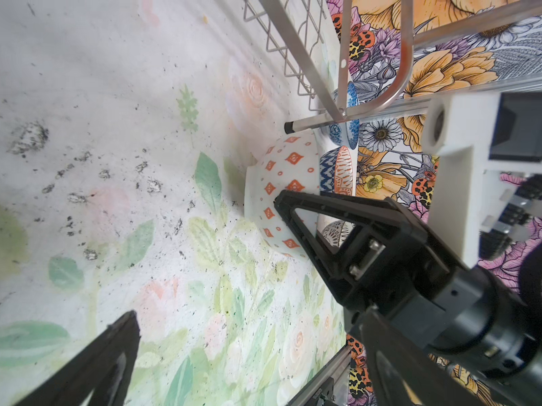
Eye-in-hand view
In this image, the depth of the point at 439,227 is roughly 147mm.
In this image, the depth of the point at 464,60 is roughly 621mm.
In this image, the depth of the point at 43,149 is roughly 108mm.
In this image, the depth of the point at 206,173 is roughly 205mm.
